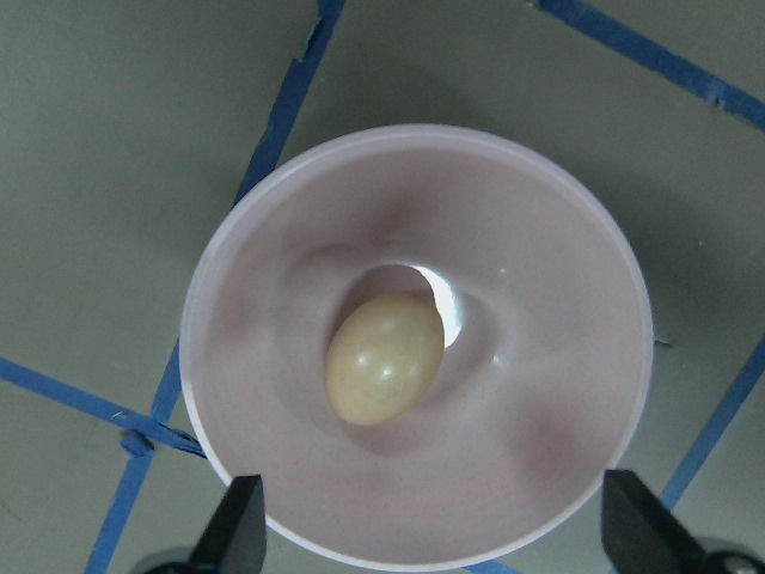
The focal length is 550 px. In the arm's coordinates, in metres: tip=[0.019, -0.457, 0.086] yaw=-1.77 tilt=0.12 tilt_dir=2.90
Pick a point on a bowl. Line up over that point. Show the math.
Bowl: at (532, 405)
Spot straight below the gripper: (418, 402)
Gap right in the picture ~ 0.046 m
Gap up in the picture ~ -0.006 m
Picture right, in the arm's axes = (cos(yaw), sin(yaw)) = (cos(-1.77), sin(-1.77)) = (-0.198, -0.980)
Picture up, in the arm's axes = (-sin(yaw), cos(yaw)) = (0.980, -0.198)
Move = gap right * picture right + gap up * picture up = 0.046 * (-0.198, -0.980) + (-0.006) * (0.980, -0.198) = (-0.015, -0.044) m
New position = tip + move = (0.019, -0.457) + (-0.015, -0.044) = (0.004, -0.501) m
Distance to move = sqrt((-0.015)**2 + (-0.044)**2) = 0.046 m
Lined up already (within 0.02 m)? 0.046 >= 0.02, so no
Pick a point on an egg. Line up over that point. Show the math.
Egg: at (386, 349)
Spot straight below the gripper: (418, 402)
Gap right in the picture ~ -0.013 m
Gap up in the picture ~ 0.023 m
Picture right, in the arm's axes = (cos(yaw), sin(yaw)) = (cos(-1.77), sin(-1.77)) = (-0.198, -0.980)
Picture up, in the arm's axes = (-sin(yaw), cos(yaw)) = (0.980, -0.198)
Move = gap right * picture right + gap up * picture up = -0.013 * (-0.198, -0.980) + 0.023 * (0.980, -0.198) = (0.025, 0.008) m
New position = tip + move = (0.019, -0.457) + (0.025, 0.008) = (0.044, -0.449) m
Distance to move = sqrt(0.025**2 + 0.008**2) = 0.026 m
Lined up already (within 0.02 m)? 0.026 >= 0.02, so no
